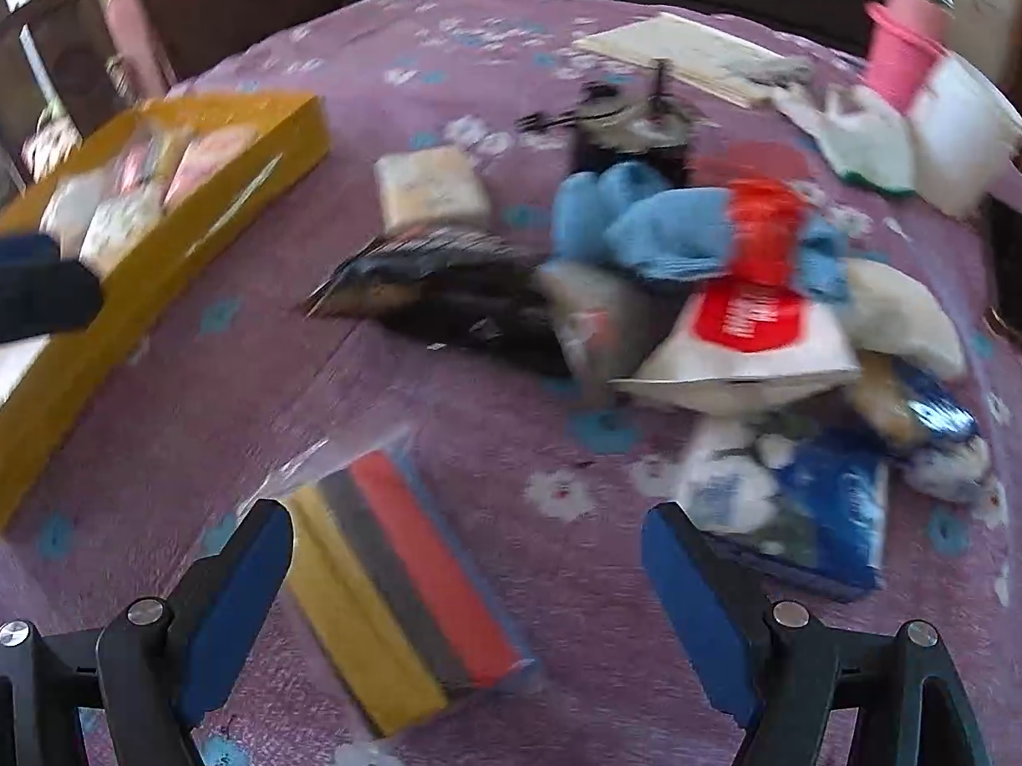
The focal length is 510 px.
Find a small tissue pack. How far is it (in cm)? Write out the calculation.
Location: (428, 191)
Endpoints: (378, 192), (484, 186)
Apparent size = sqrt((484 - 378)^2 + (192 - 186)^2) = 106 px
Real size: about 5.4 cm
Depth = focal length * real size / apparent size = 510 * 5.4 / 106 = 26.0 cm
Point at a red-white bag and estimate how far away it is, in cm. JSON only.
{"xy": [749, 333], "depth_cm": 14.4}
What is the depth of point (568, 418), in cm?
18.1
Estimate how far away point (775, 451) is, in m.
0.14
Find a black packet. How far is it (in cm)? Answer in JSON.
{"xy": [448, 291], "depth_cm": 17.4}
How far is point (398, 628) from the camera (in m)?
0.12
